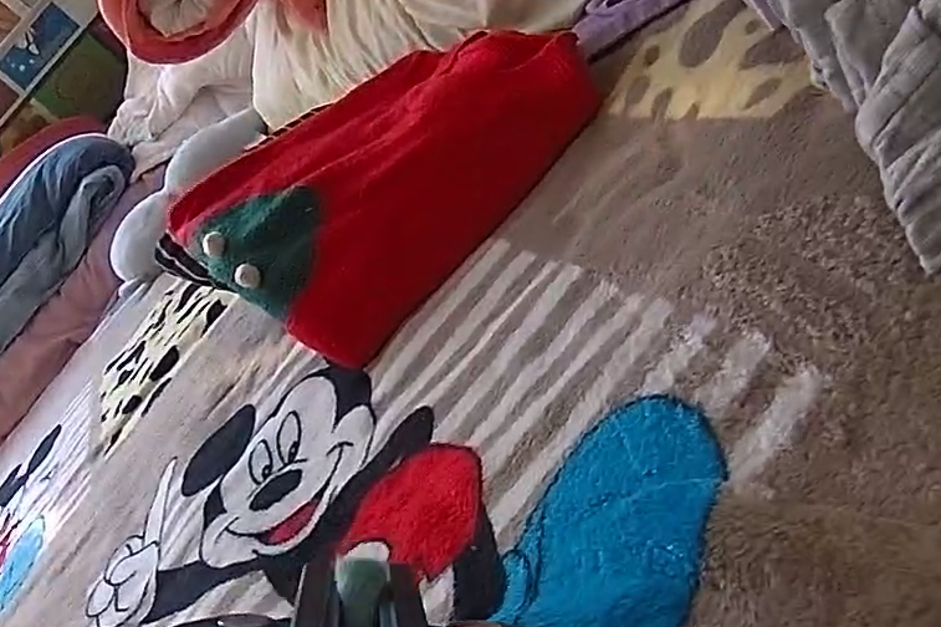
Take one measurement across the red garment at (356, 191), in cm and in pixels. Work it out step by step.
True size ≈ 19.1 cm
Opposite edges: (252, 300), (510, 32)
Size in the image = √((510 - 252)² + (300 - 32)²) = 372 px
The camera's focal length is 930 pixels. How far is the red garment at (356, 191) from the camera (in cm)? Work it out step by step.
Depth = focal length × true size / size in the image = 930 × 19.1 / 372 = 47.8 cm
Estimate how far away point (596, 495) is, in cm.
24.8
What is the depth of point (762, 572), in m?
0.185
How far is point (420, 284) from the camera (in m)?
0.432
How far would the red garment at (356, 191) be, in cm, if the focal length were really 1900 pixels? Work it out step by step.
Depth = focal length × true size / size in the image = 1900 × 19.1 / 372 = 97.6 cm
